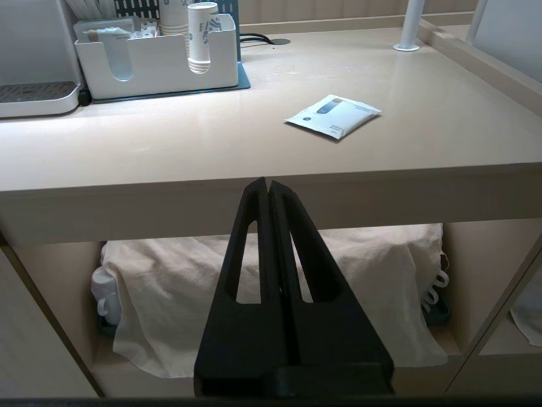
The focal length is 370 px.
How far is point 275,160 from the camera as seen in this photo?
49.1cm

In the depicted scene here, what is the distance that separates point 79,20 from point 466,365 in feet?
3.445

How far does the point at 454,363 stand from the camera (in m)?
0.840

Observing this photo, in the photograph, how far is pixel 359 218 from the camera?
521 millimetres

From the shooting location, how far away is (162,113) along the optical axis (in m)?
0.612

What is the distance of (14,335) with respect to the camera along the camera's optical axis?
62.4 centimetres

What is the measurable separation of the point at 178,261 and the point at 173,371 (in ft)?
0.781

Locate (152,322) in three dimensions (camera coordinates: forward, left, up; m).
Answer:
(0.774, 0.258, -0.258)

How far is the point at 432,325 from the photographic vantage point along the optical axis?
0.854m

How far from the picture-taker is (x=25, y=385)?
0.741 m

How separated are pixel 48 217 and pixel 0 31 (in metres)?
0.383

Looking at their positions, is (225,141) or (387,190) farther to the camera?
(225,141)

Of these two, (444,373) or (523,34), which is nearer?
(523,34)

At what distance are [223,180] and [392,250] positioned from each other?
0.442 meters

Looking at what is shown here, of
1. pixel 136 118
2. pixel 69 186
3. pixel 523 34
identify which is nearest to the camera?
pixel 69 186

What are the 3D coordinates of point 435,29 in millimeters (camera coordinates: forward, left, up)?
(898, -380, 405)

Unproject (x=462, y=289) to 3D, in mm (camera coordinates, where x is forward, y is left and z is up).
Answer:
(803, -396, -179)

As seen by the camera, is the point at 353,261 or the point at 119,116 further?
the point at 353,261

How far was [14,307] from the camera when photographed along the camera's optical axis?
57.4 cm

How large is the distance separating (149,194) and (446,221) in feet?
1.354

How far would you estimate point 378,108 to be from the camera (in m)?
0.621

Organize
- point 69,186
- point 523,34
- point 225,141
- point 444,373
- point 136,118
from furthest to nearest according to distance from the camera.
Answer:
point 444,373 → point 523,34 → point 136,118 → point 225,141 → point 69,186

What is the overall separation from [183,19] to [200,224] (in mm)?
395
